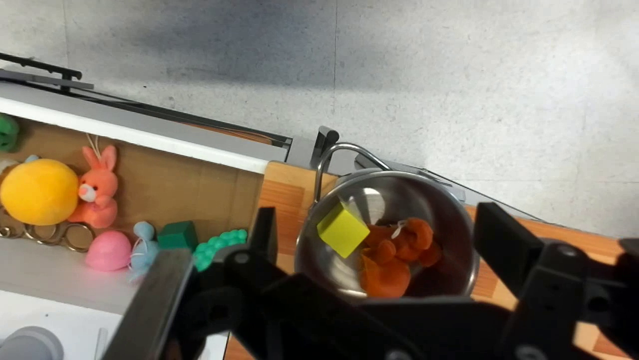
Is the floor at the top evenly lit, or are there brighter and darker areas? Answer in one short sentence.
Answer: It's unevenly lit, with a dark shadow on the left and a bright patch on the right.
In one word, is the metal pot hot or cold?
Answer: Unknown
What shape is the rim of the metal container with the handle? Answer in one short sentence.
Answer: The rim is round.
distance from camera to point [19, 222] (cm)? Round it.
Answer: around 42 centimeters
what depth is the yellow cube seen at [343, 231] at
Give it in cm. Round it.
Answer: around 29 centimeters
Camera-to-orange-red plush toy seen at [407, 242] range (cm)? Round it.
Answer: around 29 centimeters
